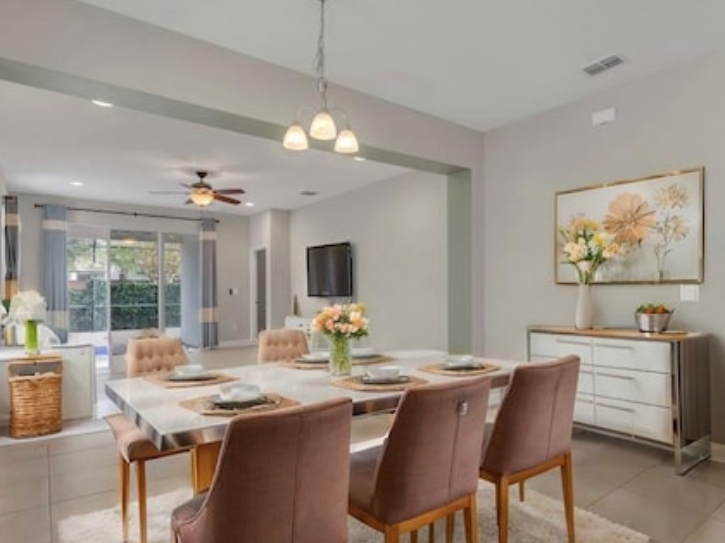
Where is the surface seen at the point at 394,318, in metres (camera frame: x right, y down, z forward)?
(0.43, 0.63, 6.63)

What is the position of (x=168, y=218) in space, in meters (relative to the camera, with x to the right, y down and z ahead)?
(-3.49, -0.95, 9.22)

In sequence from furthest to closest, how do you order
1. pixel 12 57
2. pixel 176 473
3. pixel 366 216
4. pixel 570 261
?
pixel 366 216, pixel 570 261, pixel 176 473, pixel 12 57

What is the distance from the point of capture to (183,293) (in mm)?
9640

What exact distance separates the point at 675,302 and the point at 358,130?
8.93 feet

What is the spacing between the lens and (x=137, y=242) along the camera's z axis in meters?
9.16

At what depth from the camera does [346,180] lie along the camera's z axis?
693 cm

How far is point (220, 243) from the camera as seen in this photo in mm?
9886

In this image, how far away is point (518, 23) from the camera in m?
3.05

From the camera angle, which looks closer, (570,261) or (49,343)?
(570,261)

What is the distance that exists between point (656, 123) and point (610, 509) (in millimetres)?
2743

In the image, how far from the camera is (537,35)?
3187 mm

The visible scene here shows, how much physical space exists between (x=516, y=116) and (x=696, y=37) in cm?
158

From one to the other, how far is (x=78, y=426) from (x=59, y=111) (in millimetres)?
2754

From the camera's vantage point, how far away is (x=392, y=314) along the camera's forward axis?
21.8 ft

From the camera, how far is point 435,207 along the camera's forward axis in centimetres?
601

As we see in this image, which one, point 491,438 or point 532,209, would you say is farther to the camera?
point 532,209

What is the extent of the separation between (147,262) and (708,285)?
338 inches

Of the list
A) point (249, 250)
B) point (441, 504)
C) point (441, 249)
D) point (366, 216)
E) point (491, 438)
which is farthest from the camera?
point (249, 250)

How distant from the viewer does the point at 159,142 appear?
17.3 feet

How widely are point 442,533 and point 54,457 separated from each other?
292cm

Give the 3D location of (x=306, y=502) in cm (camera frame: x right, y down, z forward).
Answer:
(-16, 66, 140)
